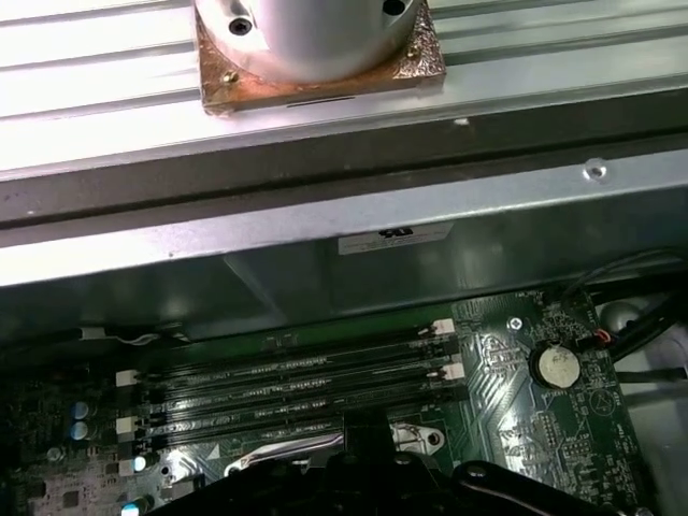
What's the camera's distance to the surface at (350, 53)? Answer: The estimated depth of the surface at (350, 53) from the camera is 25.4 centimetres.
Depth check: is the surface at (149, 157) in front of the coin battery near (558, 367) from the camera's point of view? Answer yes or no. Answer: No.
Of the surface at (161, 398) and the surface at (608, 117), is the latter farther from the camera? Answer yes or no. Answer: No.
